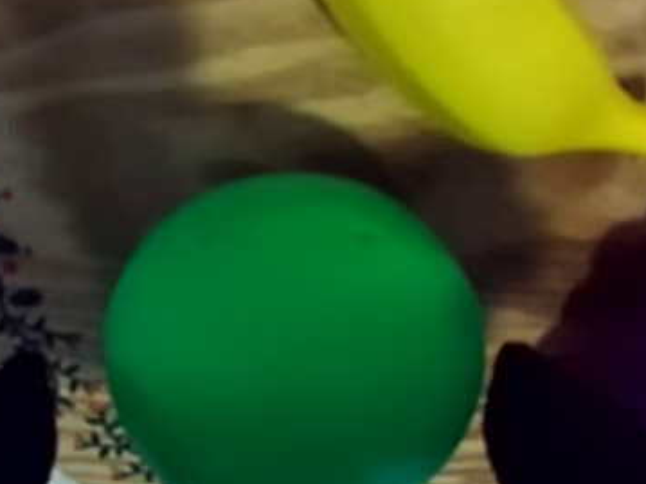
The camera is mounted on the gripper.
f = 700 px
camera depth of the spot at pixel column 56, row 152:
143 mm
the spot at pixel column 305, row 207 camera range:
112 mm
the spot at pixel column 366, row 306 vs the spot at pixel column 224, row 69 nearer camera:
the spot at pixel column 366, row 306
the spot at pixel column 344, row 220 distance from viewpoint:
113 mm
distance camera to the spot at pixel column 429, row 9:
106 mm
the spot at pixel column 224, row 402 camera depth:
115 mm
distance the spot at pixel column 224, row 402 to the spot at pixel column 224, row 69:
65 mm
